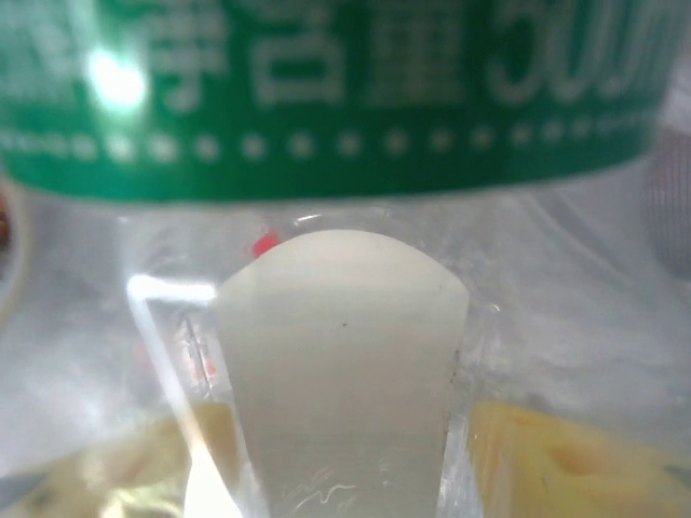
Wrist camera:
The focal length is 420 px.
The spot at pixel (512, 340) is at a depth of 31 cm.
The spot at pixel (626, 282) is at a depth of 31 cm.
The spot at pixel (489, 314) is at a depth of 32 cm.
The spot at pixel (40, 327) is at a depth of 35 cm.
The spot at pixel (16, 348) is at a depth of 35 cm.
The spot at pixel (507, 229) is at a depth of 33 cm.
